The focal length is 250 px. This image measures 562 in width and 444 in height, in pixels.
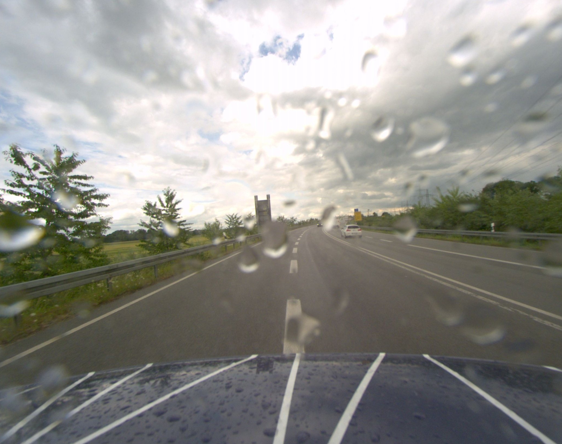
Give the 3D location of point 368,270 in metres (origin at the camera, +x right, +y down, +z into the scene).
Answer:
(3.12, 1.72, 8.45)

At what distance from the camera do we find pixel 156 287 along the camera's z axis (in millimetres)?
7474

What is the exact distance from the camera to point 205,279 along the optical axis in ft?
27.4

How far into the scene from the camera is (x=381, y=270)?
8.36 m

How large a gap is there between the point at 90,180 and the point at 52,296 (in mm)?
7689

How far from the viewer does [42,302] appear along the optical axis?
4.66 metres

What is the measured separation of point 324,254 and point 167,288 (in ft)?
27.1

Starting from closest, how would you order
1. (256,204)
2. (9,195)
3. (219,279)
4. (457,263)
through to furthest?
1. (219,279)
2. (457,263)
3. (9,195)
4. (256,204)

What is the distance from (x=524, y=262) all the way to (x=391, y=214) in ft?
144

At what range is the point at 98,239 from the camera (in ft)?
41.0

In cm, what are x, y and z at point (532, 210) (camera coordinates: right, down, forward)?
(1926, -90, 1755)

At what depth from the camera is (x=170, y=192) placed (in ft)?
68.4

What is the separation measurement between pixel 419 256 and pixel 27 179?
16.4m

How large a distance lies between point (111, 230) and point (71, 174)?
3973mm

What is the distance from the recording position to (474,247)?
14021mm

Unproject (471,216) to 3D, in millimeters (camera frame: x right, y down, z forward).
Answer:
(18573, -472, 22799)

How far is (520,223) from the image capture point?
16718 mm

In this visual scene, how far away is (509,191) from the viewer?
21.9 metres

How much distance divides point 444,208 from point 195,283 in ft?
93.9

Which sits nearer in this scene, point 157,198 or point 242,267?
point 242,267

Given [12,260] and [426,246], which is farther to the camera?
[426,246]

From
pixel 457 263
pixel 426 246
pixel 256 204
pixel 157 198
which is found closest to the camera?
pixel 457 263

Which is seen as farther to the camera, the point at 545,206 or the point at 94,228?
the point at 545,206
